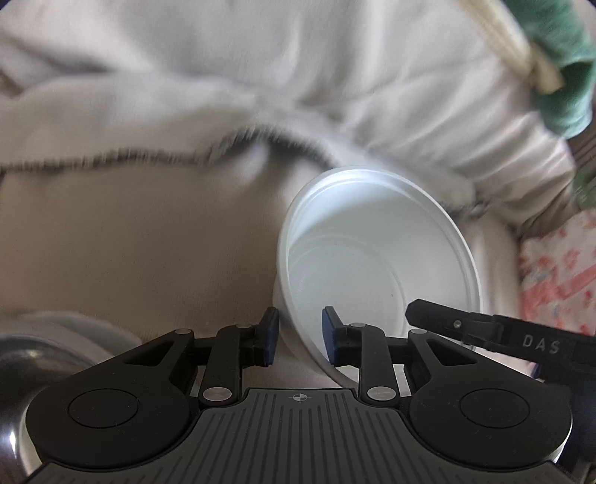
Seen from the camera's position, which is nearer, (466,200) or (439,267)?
(439,267)

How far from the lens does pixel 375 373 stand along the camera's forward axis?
0.068 metres

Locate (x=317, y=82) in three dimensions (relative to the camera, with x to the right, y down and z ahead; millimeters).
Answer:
(21, -188, 282)

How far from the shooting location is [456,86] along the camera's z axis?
29.1 centimetres

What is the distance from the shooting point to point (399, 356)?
8.7cm

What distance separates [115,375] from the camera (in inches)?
2.38

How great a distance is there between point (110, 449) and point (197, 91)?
0.304 meters

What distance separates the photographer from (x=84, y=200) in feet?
0.550

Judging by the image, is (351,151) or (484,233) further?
(484,233)

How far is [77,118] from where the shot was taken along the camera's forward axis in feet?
0.598

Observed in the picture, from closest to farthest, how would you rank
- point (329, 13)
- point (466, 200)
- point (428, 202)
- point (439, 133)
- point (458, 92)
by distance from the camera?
1. point (428, 202)
2. point (329, 13)
3. point (458, 92)
4. point (439, 133)
5. point (466, 200)

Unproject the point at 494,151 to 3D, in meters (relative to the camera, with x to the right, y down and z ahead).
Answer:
(0.351, -0.169, 0.389)

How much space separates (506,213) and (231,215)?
62.3cm

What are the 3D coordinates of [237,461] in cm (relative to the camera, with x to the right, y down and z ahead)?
(-1.2, 4.2, 4.1)

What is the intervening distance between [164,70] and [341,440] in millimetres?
335

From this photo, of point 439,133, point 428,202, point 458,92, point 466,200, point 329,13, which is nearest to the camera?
point 428,202

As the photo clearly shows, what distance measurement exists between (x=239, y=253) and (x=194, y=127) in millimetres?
137

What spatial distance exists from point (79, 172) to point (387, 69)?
1.104 feet

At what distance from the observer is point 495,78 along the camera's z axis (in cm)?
27.6

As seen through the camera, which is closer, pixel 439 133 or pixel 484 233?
pixel 439 133

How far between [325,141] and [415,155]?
20.9 centimetres

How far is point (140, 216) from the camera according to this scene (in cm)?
18.4

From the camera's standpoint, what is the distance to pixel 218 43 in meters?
0.223
